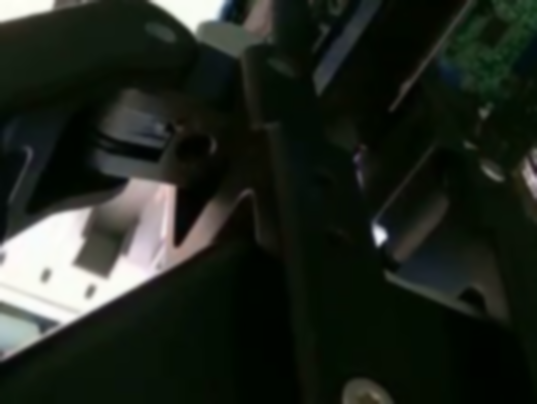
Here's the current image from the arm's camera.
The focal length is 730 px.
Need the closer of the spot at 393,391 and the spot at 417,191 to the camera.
The spot at 393,391, it seems.
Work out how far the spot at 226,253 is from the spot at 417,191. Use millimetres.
Estimated: 52 millimetres.
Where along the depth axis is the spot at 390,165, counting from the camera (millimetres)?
It's 137 millimetres away.
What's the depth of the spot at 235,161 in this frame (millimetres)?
Roughly 103 millimetres.
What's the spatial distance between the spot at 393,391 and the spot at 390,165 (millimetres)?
My estimate is 71 millimetres.
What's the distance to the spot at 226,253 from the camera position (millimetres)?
Looks like 87 millimetres.
